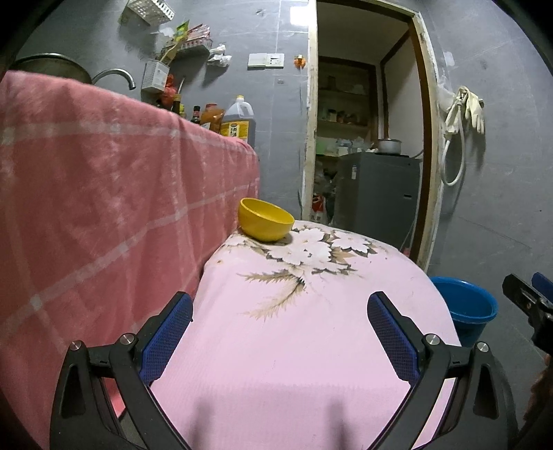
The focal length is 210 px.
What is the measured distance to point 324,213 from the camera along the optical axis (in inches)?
74.47

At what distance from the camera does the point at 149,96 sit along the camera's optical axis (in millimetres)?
706

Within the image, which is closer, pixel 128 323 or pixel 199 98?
pixel 128 323

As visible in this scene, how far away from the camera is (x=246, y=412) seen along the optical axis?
12.6 cm

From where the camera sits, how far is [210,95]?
833mm

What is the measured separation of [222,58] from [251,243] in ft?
3.065

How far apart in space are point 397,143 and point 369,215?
622mm

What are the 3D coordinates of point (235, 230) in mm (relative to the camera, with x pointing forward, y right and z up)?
(534, -107, 7)

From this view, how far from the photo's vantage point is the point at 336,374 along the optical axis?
166 mm

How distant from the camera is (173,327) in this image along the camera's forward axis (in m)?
0.084

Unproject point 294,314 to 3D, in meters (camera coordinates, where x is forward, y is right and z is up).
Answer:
(0.260, 0.023, -0.104)

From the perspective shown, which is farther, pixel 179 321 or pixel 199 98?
pixel 199 98

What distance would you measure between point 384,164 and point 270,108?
83.4cm

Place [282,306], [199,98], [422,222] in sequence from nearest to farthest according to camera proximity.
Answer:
[282,306]
[199,98]
[422,222]

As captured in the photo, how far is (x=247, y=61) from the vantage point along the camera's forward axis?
2.538ft

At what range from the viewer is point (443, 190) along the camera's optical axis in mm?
872

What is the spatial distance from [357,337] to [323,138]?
2.242m

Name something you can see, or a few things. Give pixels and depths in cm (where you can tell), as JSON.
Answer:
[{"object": "pink checked cloth", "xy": [103, 193], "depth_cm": 12.6}, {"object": "pink flowered cloth", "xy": [297, 332], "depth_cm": 22.6}, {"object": "yellow bowl", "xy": [265, 220], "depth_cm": 44.7}, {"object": "oil jug", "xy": [238, 121], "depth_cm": 72.8}, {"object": "blue bucket", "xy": [466, 306]}]
